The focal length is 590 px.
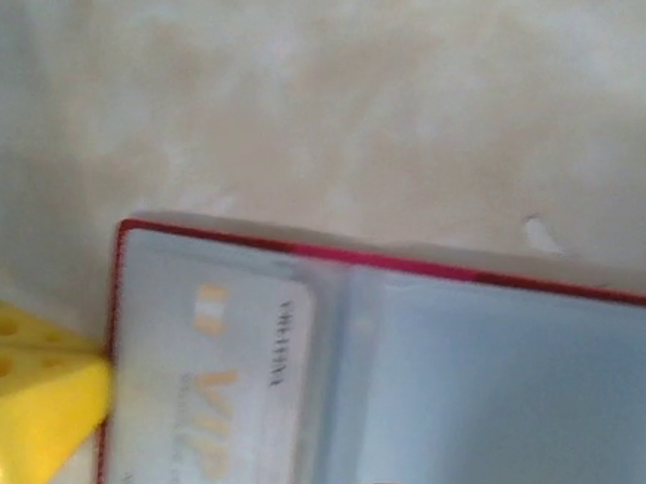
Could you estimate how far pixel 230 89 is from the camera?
0.147 metres

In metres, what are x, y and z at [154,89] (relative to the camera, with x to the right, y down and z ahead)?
(-0.044, -0.040, 0.162)

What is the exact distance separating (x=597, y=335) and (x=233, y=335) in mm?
76

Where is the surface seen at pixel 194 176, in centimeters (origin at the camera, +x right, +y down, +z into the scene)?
(-3.2, -1.6, 15.3)

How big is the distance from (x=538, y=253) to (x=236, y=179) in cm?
7.5

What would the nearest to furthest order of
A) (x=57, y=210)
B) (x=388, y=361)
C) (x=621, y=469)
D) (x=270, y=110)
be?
(x=621, y=469)
(x=388, y=361)
(x=270, y=110)
(x=57, y=210)

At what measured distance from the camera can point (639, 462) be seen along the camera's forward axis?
0.093m

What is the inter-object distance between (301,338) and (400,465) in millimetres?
34

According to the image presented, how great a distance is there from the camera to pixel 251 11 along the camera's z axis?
0.475 ft

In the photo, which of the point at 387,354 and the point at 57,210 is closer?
the point at 387,354

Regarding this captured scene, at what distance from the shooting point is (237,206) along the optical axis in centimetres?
14.5

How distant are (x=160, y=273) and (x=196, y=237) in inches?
0.52

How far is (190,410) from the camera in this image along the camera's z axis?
137 mm

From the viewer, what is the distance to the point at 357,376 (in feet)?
0.390

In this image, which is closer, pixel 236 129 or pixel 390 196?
pixel 390 196

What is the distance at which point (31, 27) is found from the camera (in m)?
0.192

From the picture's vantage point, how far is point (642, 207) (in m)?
0.096

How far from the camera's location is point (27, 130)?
0.192m

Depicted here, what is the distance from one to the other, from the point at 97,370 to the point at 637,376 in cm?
12.4

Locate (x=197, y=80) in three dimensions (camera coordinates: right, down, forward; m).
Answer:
(-0.031, -0.040, 0.153)

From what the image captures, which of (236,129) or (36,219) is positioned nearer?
(236,129)

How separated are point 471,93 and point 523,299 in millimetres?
41

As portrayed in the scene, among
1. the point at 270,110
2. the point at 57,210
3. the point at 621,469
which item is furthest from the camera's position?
the point at 57,210
